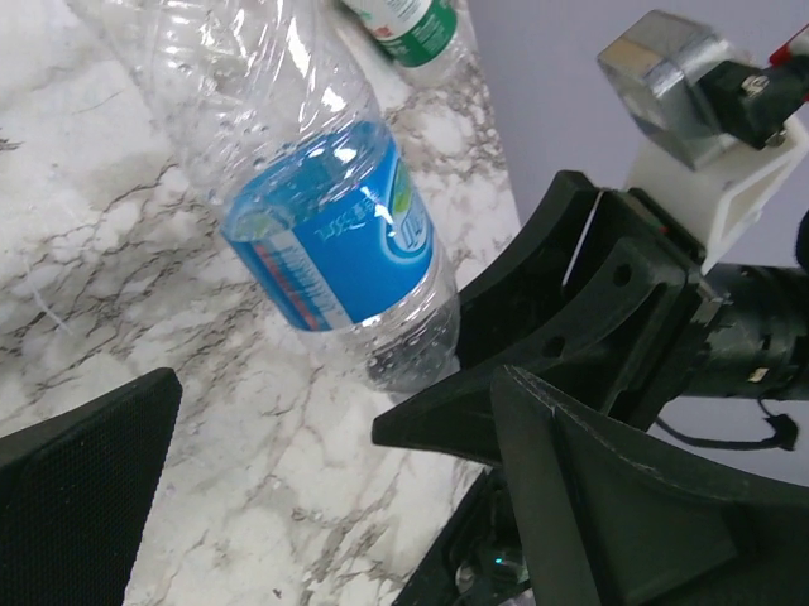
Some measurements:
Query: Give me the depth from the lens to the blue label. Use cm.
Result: I'd say 15.8 centimeters.
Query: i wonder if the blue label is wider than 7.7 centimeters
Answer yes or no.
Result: No.
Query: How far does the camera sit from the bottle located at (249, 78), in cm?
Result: That's 14.7 centimeters.
